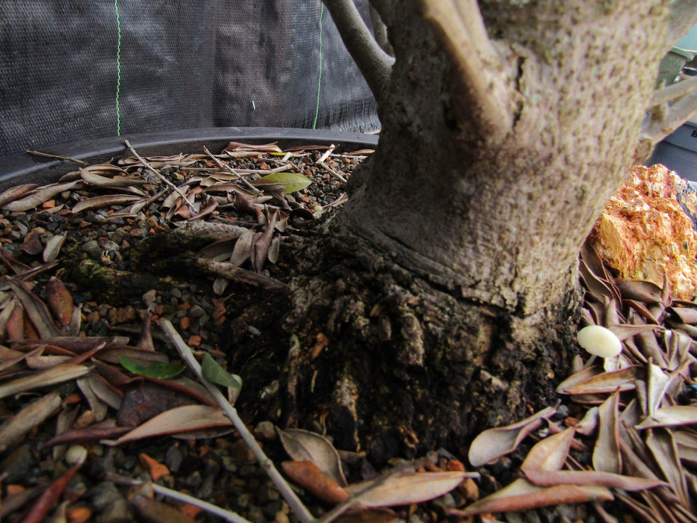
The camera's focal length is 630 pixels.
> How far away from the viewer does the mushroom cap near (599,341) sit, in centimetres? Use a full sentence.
The distance from the camera to the mushroom cap near (599,341) is 29.5 cm.
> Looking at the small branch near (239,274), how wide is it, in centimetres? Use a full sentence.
A grasp on the small branch near (239,274) requires a jaw opening of about 0.7 cm.
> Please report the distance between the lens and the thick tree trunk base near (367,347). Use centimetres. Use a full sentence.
Along the camera's viewing axis, the thick tree trunk base near (367,347) is 26.9 cm out.
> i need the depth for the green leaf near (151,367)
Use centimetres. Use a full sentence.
From where the picture was taken, the green leaf near (151,367) is about 27.2 cm away.
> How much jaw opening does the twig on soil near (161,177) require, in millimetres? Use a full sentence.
The estimated width of the twig on soil near (161,177) is 3 mm.
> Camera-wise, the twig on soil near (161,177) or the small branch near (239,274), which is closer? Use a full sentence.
Of the twig on soil near (161,177) and the small branch near (239,274), the camera is closer to the small branch.
